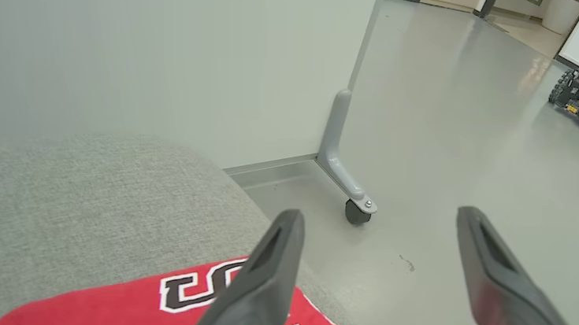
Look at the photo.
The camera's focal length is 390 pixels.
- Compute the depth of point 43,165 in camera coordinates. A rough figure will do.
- 30 cm
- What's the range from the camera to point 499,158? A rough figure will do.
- 137 cm
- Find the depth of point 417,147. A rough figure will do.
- 129 cm
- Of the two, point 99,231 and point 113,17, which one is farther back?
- point 113,17
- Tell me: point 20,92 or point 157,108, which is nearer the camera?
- point 20,92
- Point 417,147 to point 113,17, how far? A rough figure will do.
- 100 cm
